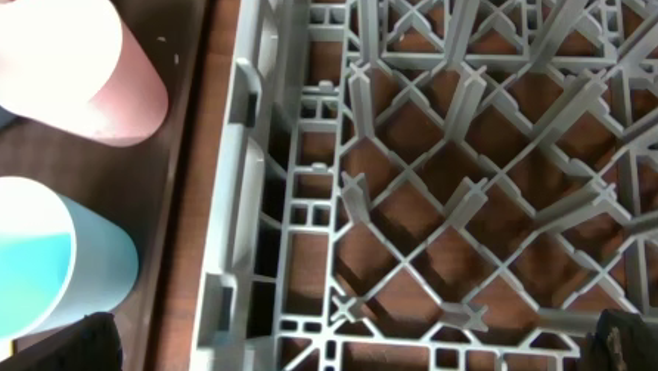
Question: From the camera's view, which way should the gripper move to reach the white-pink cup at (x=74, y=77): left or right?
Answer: Left.

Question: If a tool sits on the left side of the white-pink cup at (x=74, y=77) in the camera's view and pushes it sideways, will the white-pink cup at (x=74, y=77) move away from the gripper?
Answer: No.

